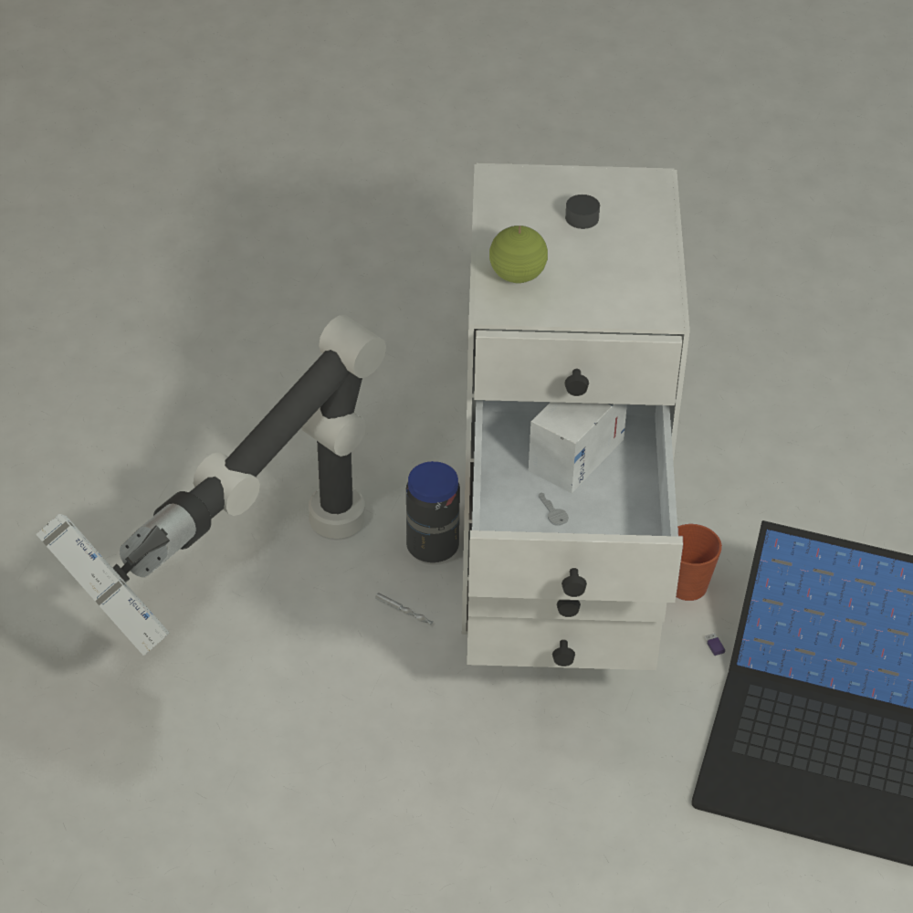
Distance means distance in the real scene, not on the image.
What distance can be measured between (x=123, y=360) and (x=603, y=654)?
0.962 metres

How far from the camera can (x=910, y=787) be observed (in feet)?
8.094

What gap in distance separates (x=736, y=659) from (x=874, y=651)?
174 mm

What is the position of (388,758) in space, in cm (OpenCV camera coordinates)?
(-8.4, 37.3, 250.4)

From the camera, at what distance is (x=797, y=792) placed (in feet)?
8.072

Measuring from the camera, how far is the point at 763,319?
3.097m

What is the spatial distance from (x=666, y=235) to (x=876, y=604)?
0.547 meters

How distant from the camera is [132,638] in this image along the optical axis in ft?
7.895

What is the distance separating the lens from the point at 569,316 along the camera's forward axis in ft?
7.476

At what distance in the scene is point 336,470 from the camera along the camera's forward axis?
8.819 feet

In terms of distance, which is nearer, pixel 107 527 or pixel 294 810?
pixel 294 810

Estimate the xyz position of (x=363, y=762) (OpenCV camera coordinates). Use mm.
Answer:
(-114, 378, 2499)

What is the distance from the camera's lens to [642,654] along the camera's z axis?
2.441 m

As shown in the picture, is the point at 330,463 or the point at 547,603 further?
the point at 330,463

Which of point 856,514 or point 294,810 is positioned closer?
point 294,810

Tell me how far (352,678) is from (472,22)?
152.5cm

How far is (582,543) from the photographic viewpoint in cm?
219.4
